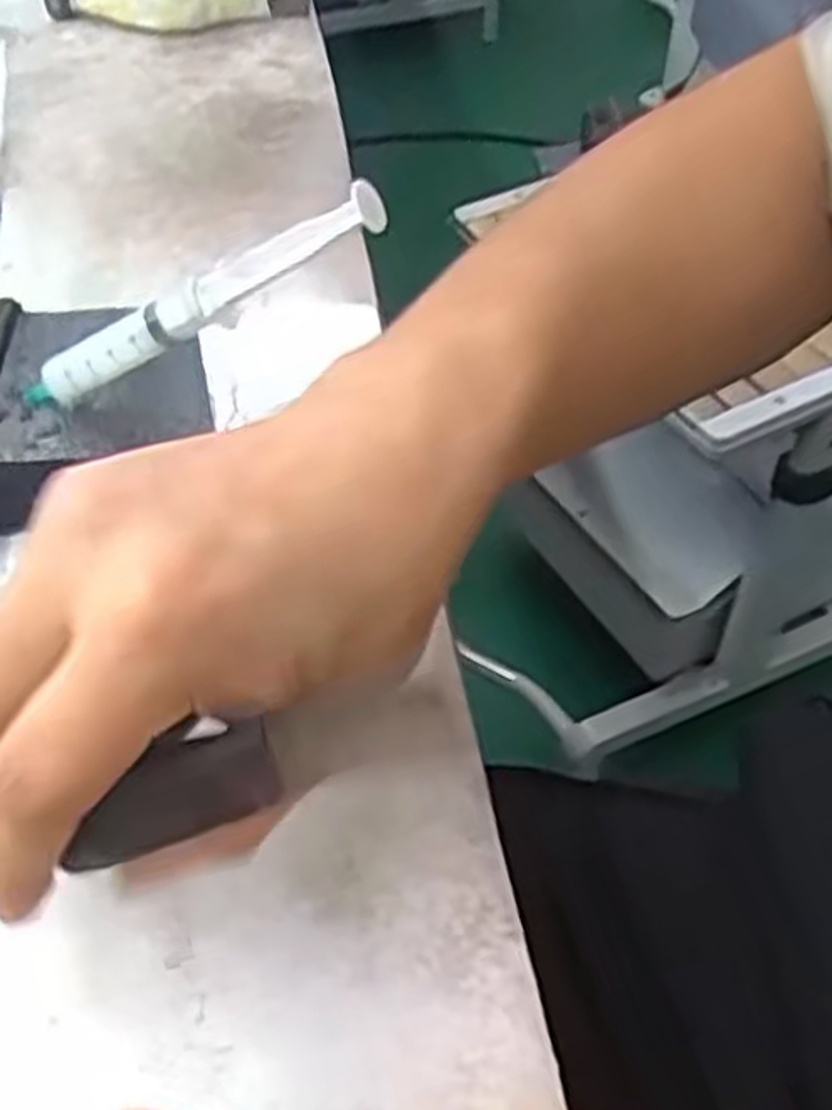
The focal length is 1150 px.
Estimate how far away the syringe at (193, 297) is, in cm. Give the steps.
Edge pixels: (26, 400), (381, 198)
True size ≈ 13.7 cm
Size in the image = √((381 - 26)² + (400 - 198)²) = 408 px
Distance = focal length × true size / size in the image = 1150 × 13.7 / 408 = 38.6 cm
